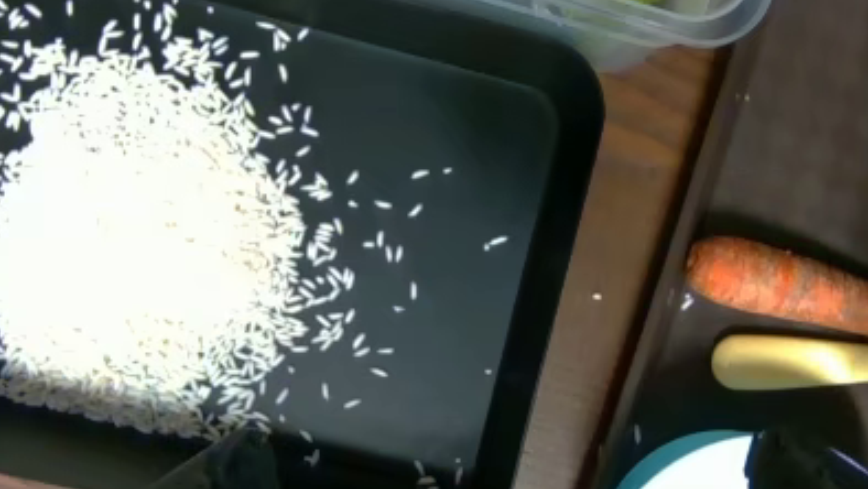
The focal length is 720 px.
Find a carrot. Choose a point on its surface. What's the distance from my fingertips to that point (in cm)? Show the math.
Where the fingertips would meet: at (501, 465), depth ≈ 9.5 cm
Carrot: at (750, 276), depth ≈ 26.8 cm
Forward = object depth - fingertip depth = 26.8 - 9.5 = 17.3 cm
Right of the fingertips ≈ 9.2 cm
Down from the fingertips ≈ -1.0 cm
Straight-line distance = sqrt(forward^2 + right^2 + down^2) = sqrt(17.3^2 + 9.2^2 + (-1.0)^2) = 19.6 cm
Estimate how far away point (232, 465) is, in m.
0.085
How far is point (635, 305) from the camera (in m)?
0.293
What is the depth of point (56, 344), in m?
0.269
